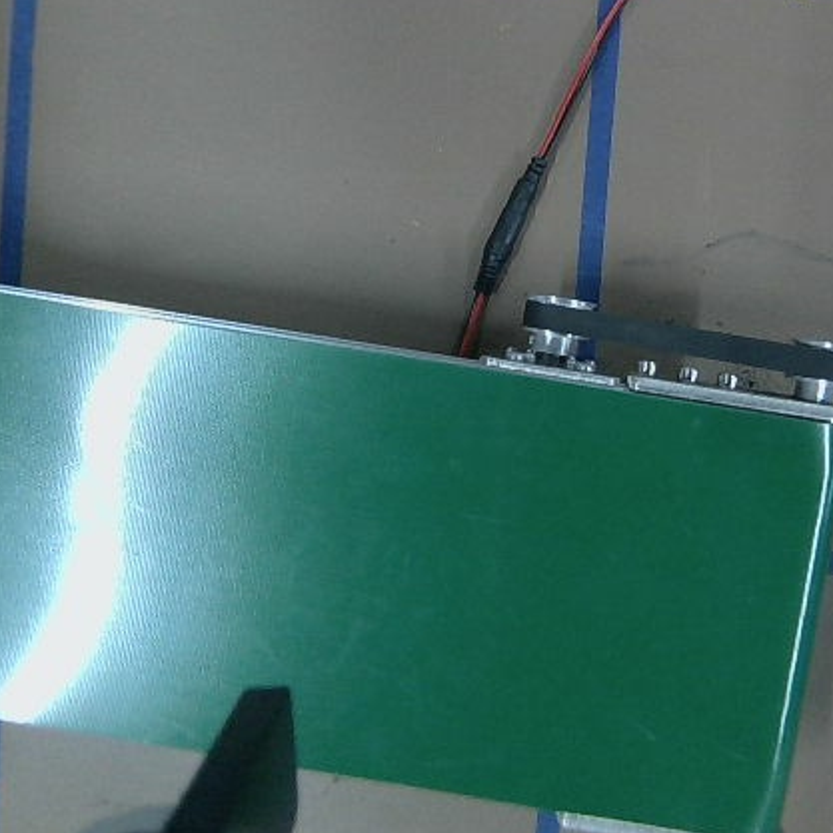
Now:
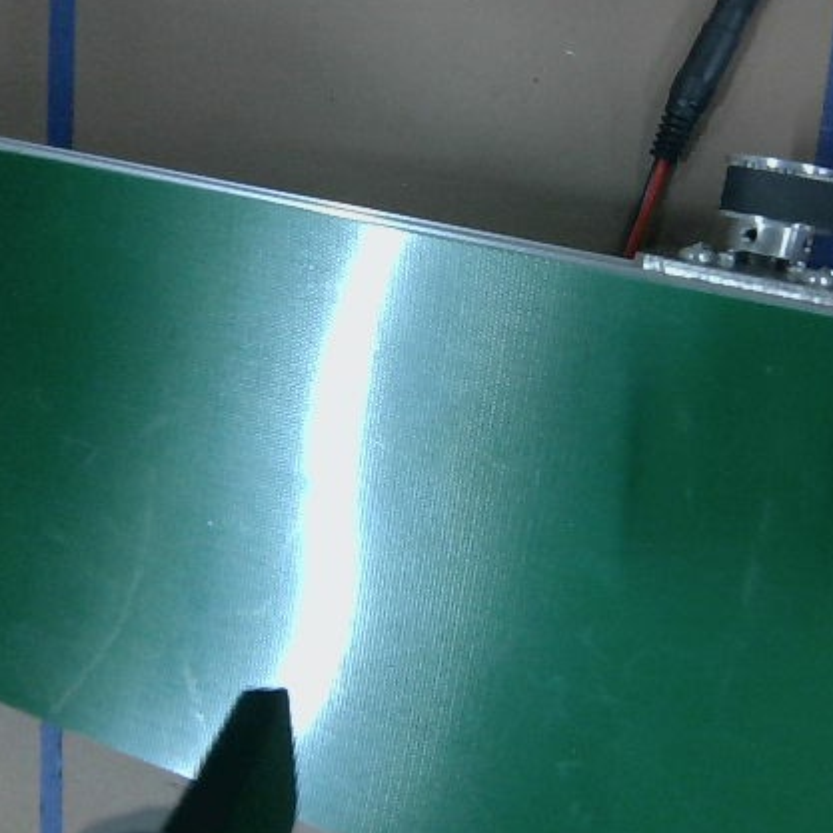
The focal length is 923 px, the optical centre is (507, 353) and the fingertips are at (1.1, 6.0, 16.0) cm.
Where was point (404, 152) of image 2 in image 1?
[300, 286]
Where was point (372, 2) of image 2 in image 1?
[271, 185]
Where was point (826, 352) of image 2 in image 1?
[578, 410]
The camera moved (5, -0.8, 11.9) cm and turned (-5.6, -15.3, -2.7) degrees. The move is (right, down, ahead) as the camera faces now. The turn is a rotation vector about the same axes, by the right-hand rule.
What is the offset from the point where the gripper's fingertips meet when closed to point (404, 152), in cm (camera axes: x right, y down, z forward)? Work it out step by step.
Match in image 1: (300, 286)
Lens distortion: small
Corrected for the turn = (300, 286) rotated by (5.6, 15.3, 2.7) degrees = (554, 193)
Disparity in x = 554 - 404 = 150 px
Pixels from centre = 554 - 507 = 47 px
Depth = (focal length * move right - pixels from centre * move ahead) / disparity = (923 * 5 - 47 * 11.9) / 150 = (4615 - 559.3) / 150 = 4055.7 / 150 = 27.0 cm
Right of the camera = (x - centre x) * depth / focal length = (404 - 507) * 27.0 / 923 = -3.0 cm
Down from the camera = (y - centre y) * depth / focal length = (152 - 353) * 27.0 / 923 = -5.9 cm
Offset = (right, down, depth) - fingertips = (-3.0, -5.9, 27.0) - (1.1, 6.0, 16.0) = (-4.1, -11.9, 11.0) cm
Is that point where the fingertips would close? no
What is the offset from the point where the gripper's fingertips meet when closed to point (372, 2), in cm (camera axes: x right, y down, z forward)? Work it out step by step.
Match in image 1: (271, 185)
Lens distortion: small
Corrected for the turn = (271, 185) rotated by (5.6, 15.3, 2.7) degrees = (530, 91)
Disparity in x = 530 - 372 = 158 px
Pixels from centre = 530 - 507 = 23 px
Depth = (focal length * move right - pixels from centre * move ahead) / disparity = (923 * 5 - 23 * 11.9) / 158 = (4615 - 273.7) / 158 = 4341.3 / 158 = 27.5 cm
Right of the camera = (x - centre x) * depth / focal length = (372 - 507) * 27.5 / 923 = -4.0 cm
Down from the camera = (y - centre y) * depth / focal length = (2 - 353) * 27.5 / 923 = -10.5 cm
Offset = (right, down, depth) - fingertips = (-4.0, -10.5, 27.5) - (1.1, 6.0, 16.0) = (-5.1, -16.5, 11.5) cm
Is that point where the fingertips would close? no
